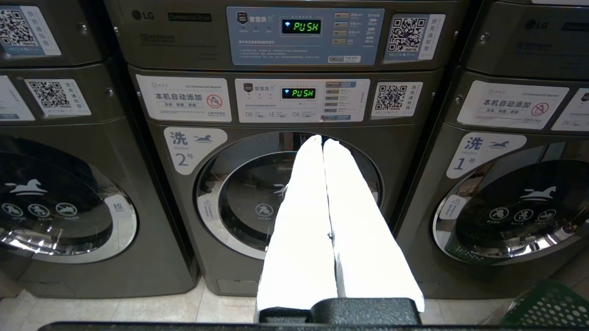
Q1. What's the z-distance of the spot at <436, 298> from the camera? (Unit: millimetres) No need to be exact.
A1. ~1257 mm

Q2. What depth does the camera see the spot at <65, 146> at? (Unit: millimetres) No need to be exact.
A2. ~716 mm

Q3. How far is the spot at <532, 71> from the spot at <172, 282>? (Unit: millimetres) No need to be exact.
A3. ~1282 mm

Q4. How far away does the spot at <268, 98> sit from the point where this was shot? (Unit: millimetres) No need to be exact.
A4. ~640 mm

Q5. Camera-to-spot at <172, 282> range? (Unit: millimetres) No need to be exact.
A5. ~1173 mm

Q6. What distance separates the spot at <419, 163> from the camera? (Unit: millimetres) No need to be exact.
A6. ~838 mm

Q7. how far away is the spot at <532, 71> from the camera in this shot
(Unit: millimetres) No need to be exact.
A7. ~603 mm

